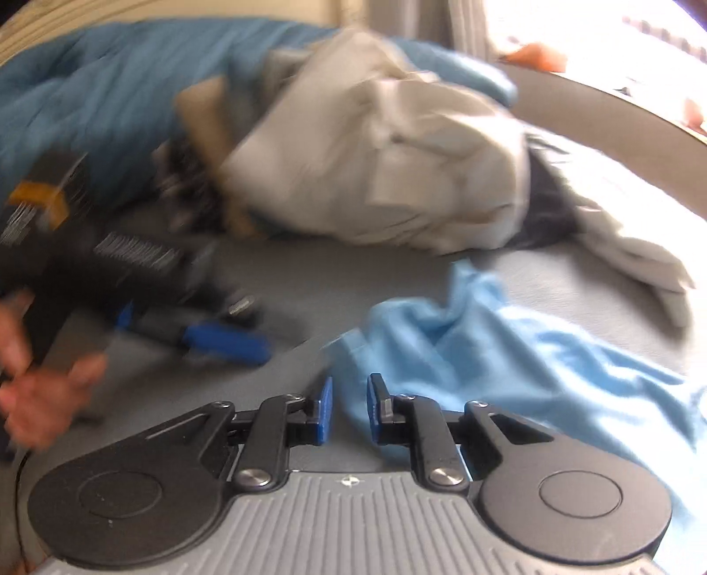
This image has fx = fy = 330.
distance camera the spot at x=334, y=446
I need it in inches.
7.1in or so.
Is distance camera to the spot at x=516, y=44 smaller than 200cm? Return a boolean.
True
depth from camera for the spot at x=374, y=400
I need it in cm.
The depth is 11.2cm.
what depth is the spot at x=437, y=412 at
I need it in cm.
The depth is 9.3cm.
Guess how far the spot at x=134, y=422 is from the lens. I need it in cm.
19.2cm or so.
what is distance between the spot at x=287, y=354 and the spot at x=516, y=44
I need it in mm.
They're about 1739mm apart.
